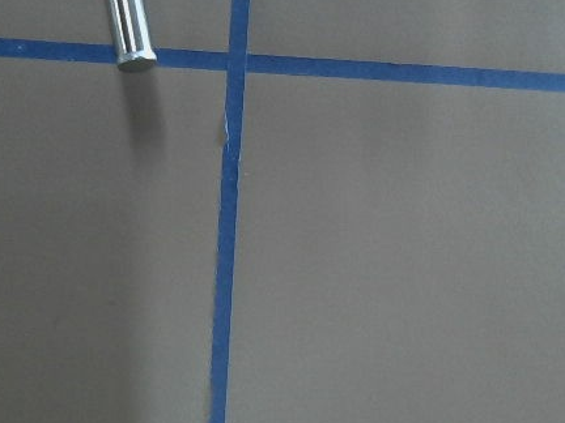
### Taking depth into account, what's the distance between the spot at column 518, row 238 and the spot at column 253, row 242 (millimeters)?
Around 153 mm.

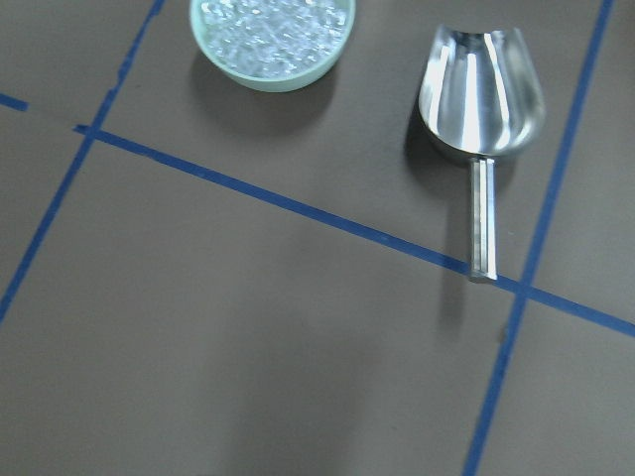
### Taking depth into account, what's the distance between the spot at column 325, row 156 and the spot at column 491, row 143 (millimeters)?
Around 139 mm.

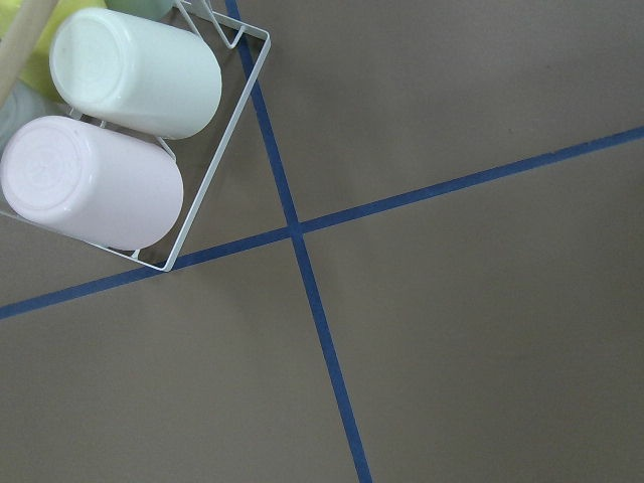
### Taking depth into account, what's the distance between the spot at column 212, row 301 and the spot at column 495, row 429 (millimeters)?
Around 250 mm.

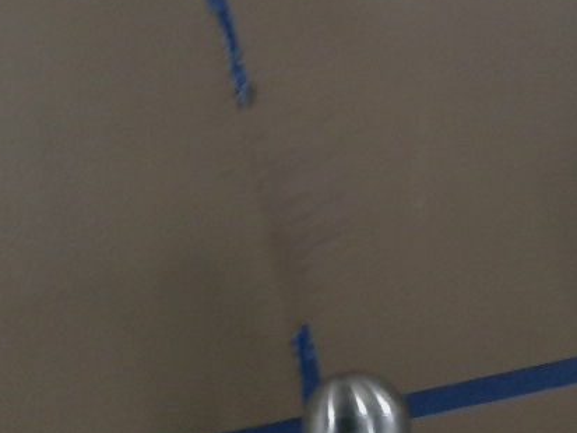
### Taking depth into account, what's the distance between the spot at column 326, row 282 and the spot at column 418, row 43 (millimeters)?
Around 103 mm.

